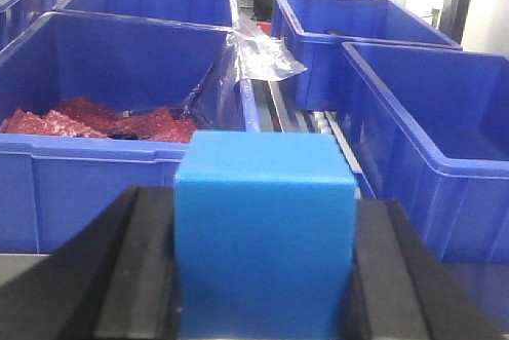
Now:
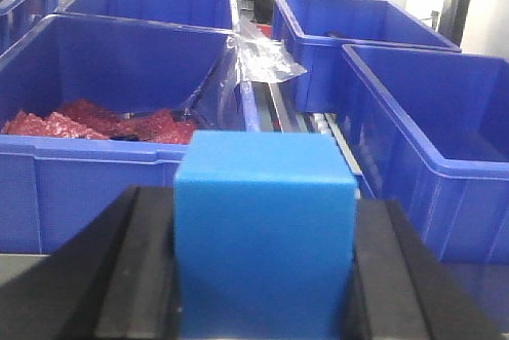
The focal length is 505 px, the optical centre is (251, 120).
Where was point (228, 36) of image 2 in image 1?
[227, 34]
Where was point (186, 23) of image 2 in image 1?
[185, 20]
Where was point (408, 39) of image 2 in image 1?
[409, 37]
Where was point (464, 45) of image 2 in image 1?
[465, 43]
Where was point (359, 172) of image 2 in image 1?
[359, 170]
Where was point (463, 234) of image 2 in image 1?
[464, 234]
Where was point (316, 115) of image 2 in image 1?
[316, 113]
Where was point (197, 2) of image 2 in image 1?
[196, 0]
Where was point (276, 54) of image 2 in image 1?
[276, 52]
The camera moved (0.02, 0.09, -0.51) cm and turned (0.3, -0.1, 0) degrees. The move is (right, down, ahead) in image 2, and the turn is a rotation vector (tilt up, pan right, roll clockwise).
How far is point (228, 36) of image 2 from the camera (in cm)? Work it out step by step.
Match in image 1: (227, 34)
Lens distortion: small
Corrected for the turn = (227, 34) rotated by (-0.3, 0.1, 0) degrees = (228, 37)
Parallax in y = 37 − 36 = 1 px, too small to triangulate
Estimated depth ≈ 96.2 cm
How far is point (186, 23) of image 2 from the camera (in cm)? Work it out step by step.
Match in image 1: (185, 20)
Lens distortion: small
Corrected for the turn = (185, 20) rotated by (-0.3, 0.1, 0) degrees = (186, 23)
Parallax in x = 186 − 186 = 0 px, too small to triangulate
Estimated depth ≈ 141.0 cm
